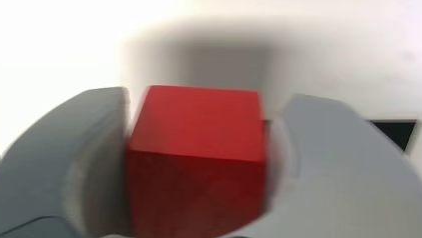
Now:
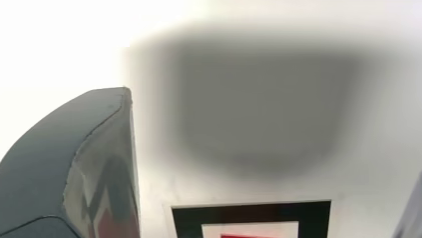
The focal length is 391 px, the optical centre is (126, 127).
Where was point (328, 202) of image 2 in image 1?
[413, 120]
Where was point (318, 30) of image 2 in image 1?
out of view
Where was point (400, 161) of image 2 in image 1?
out of view
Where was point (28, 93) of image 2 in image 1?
out of view
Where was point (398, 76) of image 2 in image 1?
out of view
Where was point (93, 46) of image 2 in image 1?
out of view
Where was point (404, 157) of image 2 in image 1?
out of view
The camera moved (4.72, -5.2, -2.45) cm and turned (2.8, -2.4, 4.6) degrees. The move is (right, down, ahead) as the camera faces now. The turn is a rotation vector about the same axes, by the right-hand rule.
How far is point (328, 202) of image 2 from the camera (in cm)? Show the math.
Same point in image 1: (413, 120)
Lens distortion: small
Corrected for the turn = (413, 120) rotated by (-2.8, 2.4, -4.6) degrees = (438, 115)
Shift in x = 438 − 328 = 110 px
Pixels from centre = 438 − 126 = 312 px
Depth = (focal length × move right − pixels from centre × move ahead) ÷ shift = (391 × 4.72 − 312 × (-2.45)) ÷ 110 = (1845.52 − (-764.4)) ÷ 110 = 2609.92 ÷ 110 = 23.7 cm
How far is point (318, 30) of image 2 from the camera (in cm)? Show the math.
Same point in image 1: out of view, so can't triangulate
Depth ≈ 17.8 cm
